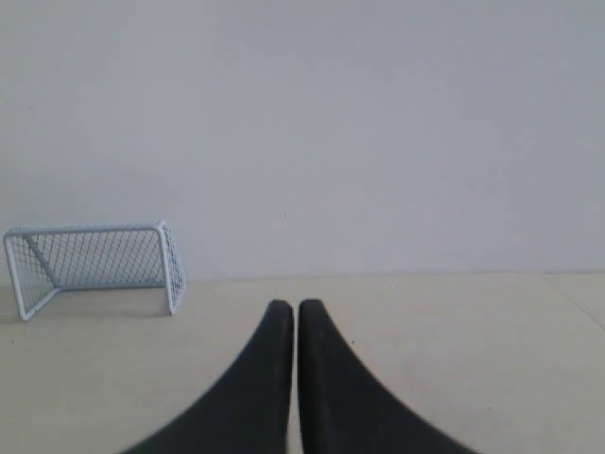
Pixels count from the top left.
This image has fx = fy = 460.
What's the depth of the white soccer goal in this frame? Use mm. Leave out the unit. 655
